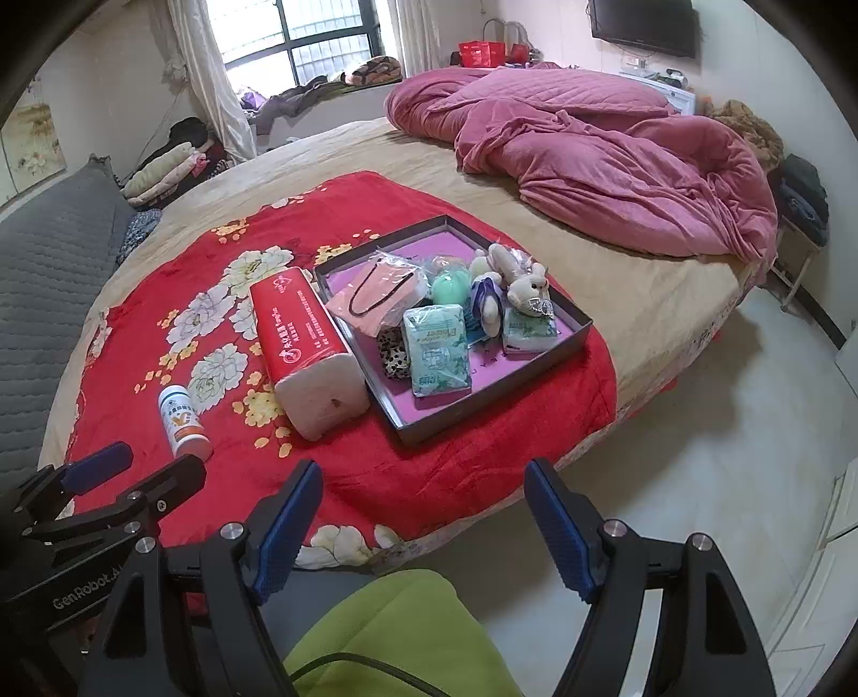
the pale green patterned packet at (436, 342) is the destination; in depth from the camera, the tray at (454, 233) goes closer
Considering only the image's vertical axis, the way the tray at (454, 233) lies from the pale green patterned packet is up.
